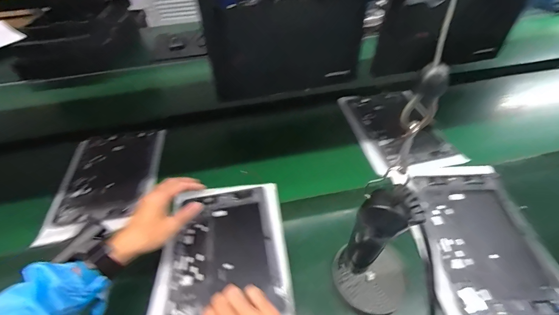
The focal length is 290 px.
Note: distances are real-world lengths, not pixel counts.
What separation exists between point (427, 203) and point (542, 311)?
211 millimetres

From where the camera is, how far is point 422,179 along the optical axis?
574 millimetres

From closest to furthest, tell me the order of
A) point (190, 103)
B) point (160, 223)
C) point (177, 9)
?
1. point (160, 223)
2. point (190, 103)
3. point (177, 9)

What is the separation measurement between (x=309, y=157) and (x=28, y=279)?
48.8 centimetres

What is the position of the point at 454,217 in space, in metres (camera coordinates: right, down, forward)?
(0.318, 0.110, 0.521)

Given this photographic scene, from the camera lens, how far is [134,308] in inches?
18.25

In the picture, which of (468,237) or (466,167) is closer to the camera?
(468,237)

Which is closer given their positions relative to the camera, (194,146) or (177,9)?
(194,146)

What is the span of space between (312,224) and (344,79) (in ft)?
1.409

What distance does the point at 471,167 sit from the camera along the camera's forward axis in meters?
0.593

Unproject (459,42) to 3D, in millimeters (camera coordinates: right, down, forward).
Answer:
(483, -307, 769)

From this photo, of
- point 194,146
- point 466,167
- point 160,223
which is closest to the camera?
point 160,223

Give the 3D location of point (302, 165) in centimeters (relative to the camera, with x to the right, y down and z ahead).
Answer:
(5.0, 1.8, 62.1)

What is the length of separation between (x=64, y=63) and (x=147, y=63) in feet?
0.830

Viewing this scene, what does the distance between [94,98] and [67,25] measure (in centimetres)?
23.9

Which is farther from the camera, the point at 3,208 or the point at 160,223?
the point at 3,208

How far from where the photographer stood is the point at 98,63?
3.314 feet

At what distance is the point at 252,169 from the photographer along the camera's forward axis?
633 millimetres

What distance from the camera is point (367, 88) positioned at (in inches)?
31.77

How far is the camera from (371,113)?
74.5 centimetres

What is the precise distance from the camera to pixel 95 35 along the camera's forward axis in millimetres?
912

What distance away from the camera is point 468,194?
1.801 ft

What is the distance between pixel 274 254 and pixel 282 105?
0.451 m
